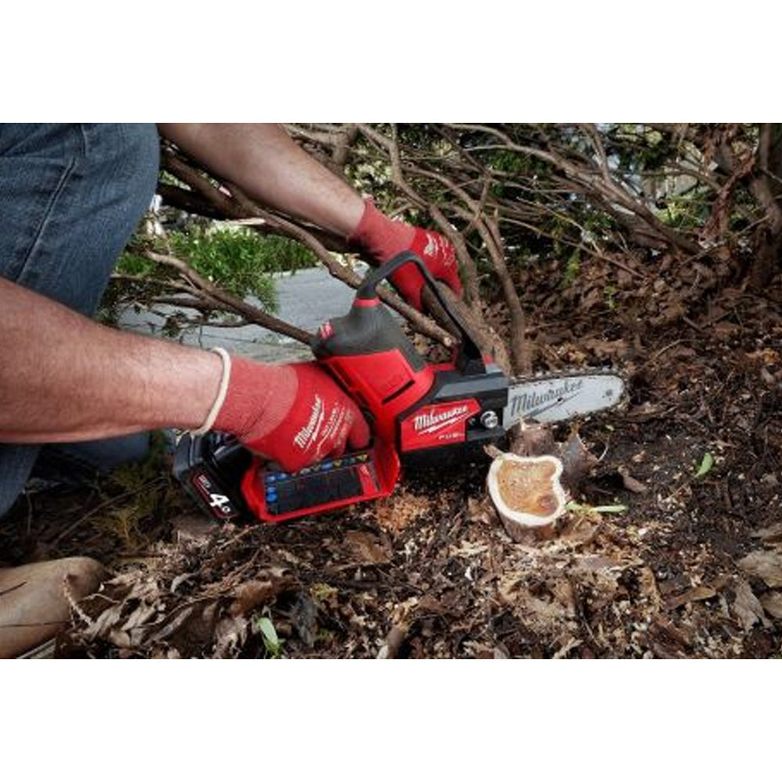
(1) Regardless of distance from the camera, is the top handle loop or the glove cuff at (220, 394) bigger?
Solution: The top handle loop
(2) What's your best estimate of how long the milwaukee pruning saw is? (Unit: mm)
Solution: 427 millimetres
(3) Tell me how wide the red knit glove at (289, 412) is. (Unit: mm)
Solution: 95 millimetres
